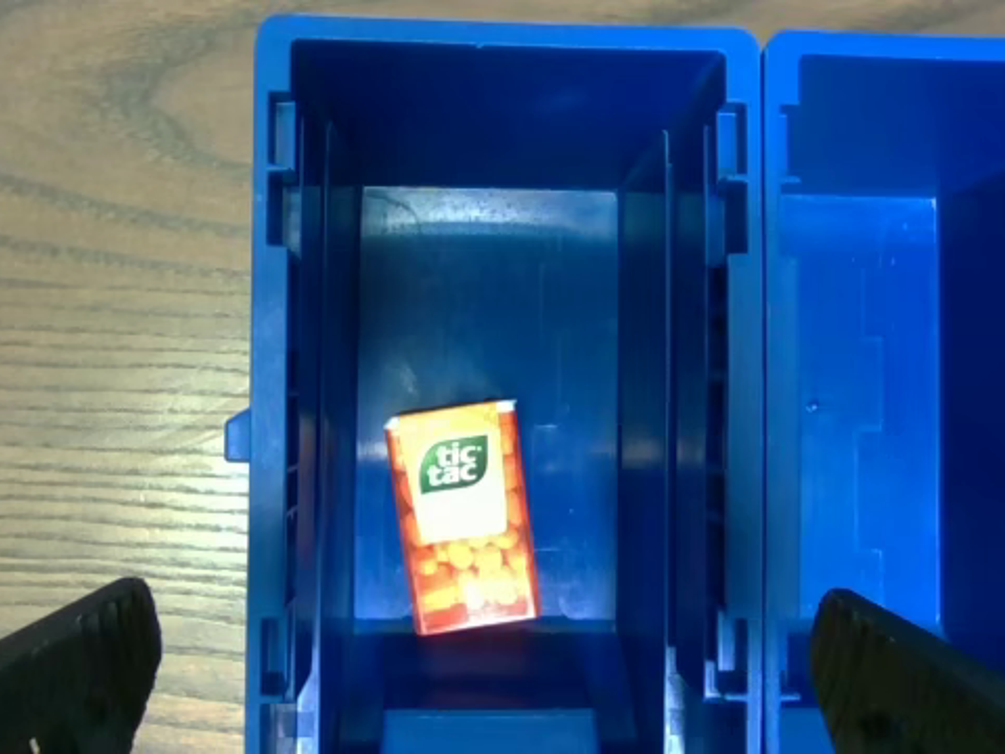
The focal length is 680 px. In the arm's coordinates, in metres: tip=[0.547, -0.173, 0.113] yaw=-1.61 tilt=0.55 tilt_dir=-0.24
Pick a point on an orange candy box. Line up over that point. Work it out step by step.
Orange candy box: pixel (465, 520)
Where the gripper would land: (453, 530)
Gap right in the picture ≈ 0.004 m
Gap up in the picture ≈ 0.002 m
Picture right, in the arm's axes = (cos(yaw), sin(yaw)) = (cos(-1.61), sin(-1.61)) = (-0.039, -0.999)
Picture up, in the arm's axes = (-sin(yaw), cos(yaw)) = (0.999, -0.039)
Move = gap right · picture right + gap up · picture up = 0.004 · (-0.039, -0.999) + 0.002 · (0.999, -0.039) = (0.002, -0.004) m
New position = tip + move = (0.547, -0.173) + (0.002, -0.004) = (0.549, -0.177) m
Length of the move = √(0.002² + (-0.004)²) = 0.004 m
Already lined up (within 0.02 m)? 0.004 < 0.02, so yes
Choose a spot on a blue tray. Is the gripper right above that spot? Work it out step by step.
Blue tray: pixel (750, 250)
Where the gripper would land: (453, 530)
Gap right in the picture ≈ 0.055 m
Gap up in the picture ≈ 0.063 m
Picture right, in the arm's axes = (cos(yaw), sin(yaw)) = (cos(-1.61), sin(-1.61)) = (-0.039, -0.999)
Picture up, in the arm's axes = (-sin(yaw), cos(yaw)) = (0.999, -0.039)
Move = gap right · picture right + gap up · picture up = 0.055 · (-0.039, -0.999) + 0.063 · (0.999, -0.039) = (0.061, -0.057) m
New position = tip + move = (0.547, -0.173) + (0.061, -0.057) = (0.608, -0.230) m
Length of the move = √(0.061² + (-0.057)²) = 0.083 m
Lined up (within 0.02 m)? 0.083 ≥ 0.02, so no
